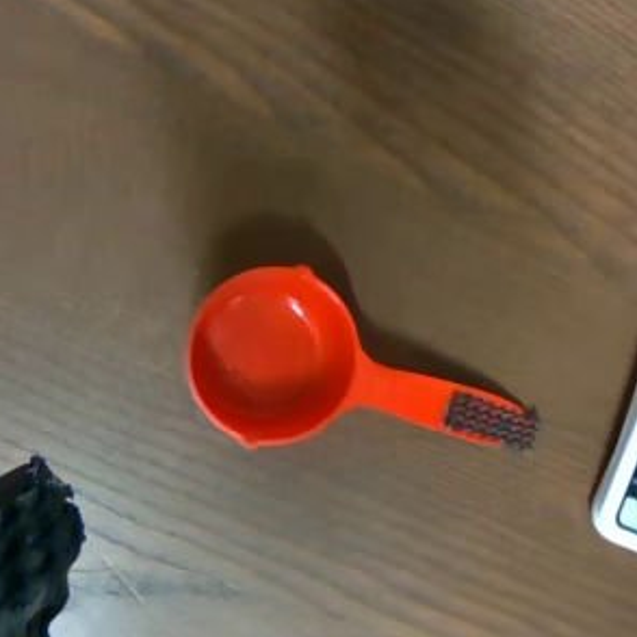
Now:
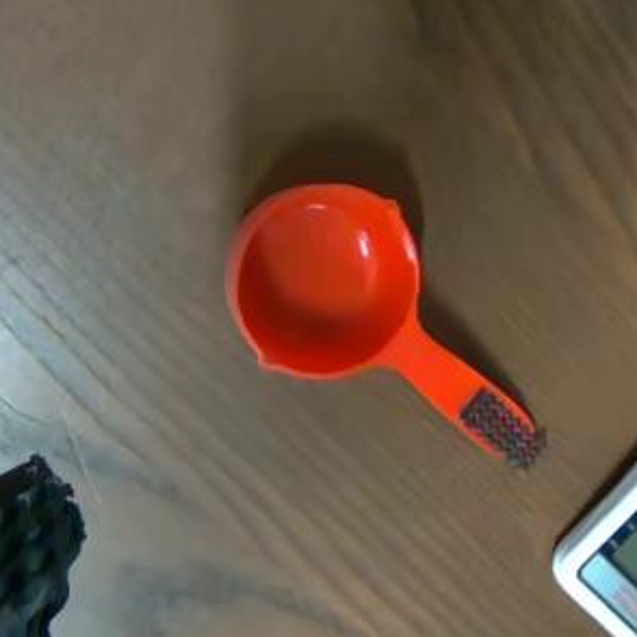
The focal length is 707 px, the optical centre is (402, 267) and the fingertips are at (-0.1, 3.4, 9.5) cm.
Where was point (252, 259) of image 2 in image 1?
[205, 361]
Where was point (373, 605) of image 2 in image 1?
[444, 623]
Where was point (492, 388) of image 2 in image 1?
[465, 389]
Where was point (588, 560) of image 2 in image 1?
[620, 506]
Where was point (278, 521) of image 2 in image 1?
[324, 579]
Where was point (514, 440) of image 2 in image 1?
[507, 427]
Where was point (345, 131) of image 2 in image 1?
[249, 223]
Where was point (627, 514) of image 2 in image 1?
out of view
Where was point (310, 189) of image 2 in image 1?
[227, 285]
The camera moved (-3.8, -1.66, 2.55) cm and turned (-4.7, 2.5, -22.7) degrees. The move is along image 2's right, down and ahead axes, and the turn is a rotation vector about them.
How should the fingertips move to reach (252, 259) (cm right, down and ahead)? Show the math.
In image 1: (205, 361)
Lens distortion: small
With the camera's turn undone = (205, 361) rotated by (4.7, -2.5, 22.7) degrees = (163, 215)
Disparity in x = 163 - 252 = -89 px
Pixels from centre = 163 - 402 = -239 px
Depth = (focal length * move right - pixels from centre * move ahead) / disparity = (707 * (-3.8) - (-239) * 2.55) / (-89) = (-2686.6 - (-609.45)) / (-89) = -2077.15 / (-89) = 23.3 cm
Right of the camera = (x - centre x) * depth / focal length = (252 - 402) * 23.3 / 707 = -4.9 cm
Down from the camera = (y - centre y) * depth / focal length = (259 - 267) * 23.3 / 707 = -0.3 cm
Offset = (right, down, depth) - fingertips = (-4.9, -0.3, 23.3) - (-0.1, 3.4, 9.5) = (-4.8, -3.7, 13.8) cm
Between the fingers? no
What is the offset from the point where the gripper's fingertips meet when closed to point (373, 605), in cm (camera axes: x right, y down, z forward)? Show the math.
In image 1: (444, 623)
Lens distortion: small
With the camera's turn undone = (444, 623) rotated by (4.7, -2.5, 22.7) degrees = (288, 538)
Disparity in x = 288 - 373 = -85 px
Pixels from centre = 288 - 402 = -114 px
Depth = (focal length * move right - pixels from centre * move ahead) / disparity = (707 * (-3.8) - (-114) * 2.55) / (-85) = (-2686.6 - (-290.7)) / (-85) = -2395.9 / (-85) = 28.2 cm
Right of the camera = (x - centre x) * depth / focal length = (373 - 402) * 28.2 / 707 = -1.2 cm
Down from the camera = (y - centre y) * depth / focal length = (605 - 267) * 28.2 / 707 = 13.5 cm
Offset = (right, down, depth) - fingertips = (-1.2, 13.5, 28.2) - (-0.1, 3.4, 9.5) = (-1.1, 10.1, 18.7) cm
Between the fingers? no
